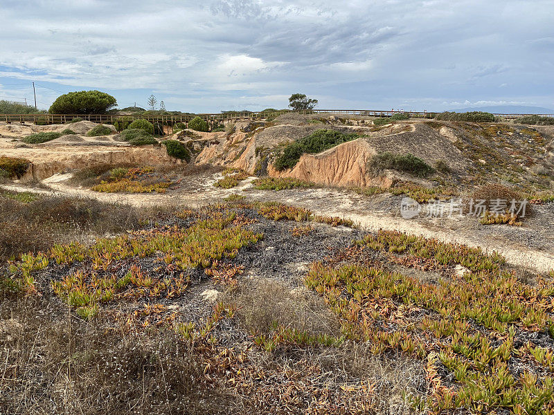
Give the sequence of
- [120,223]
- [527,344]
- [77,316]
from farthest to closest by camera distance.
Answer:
[120,223]
[77,316]
[527,344]

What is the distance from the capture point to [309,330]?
15.0 feet

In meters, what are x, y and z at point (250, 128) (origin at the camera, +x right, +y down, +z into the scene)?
(-2.45, -7.22, 29.88)

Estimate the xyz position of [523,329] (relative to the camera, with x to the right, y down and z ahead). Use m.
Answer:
(3.45, 1.71, 4.55)

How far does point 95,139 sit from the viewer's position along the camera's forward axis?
3306cm

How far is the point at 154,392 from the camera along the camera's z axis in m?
3.52

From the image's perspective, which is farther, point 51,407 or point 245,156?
point 245,156

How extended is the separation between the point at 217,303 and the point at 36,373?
2398mm

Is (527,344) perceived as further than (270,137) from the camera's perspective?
No

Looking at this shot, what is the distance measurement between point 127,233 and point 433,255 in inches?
322

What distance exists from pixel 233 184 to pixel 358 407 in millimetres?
16814

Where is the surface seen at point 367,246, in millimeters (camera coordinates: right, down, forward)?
(2264, 980, 8148)

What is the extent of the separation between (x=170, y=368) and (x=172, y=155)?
93.3ft

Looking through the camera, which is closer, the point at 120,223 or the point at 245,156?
the point at 120,223

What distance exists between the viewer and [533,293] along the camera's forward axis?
5.38 metres

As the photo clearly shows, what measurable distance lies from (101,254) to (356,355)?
6.01 m

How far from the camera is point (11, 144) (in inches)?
1132

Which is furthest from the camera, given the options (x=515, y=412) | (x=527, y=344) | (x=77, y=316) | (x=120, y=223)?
(x=120, y=223)

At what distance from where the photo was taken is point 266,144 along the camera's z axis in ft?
79.8

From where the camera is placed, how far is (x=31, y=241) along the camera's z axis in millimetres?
7625

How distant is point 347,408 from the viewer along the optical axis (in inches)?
134

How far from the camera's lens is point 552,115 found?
3906cm

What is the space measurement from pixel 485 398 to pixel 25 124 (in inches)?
2134
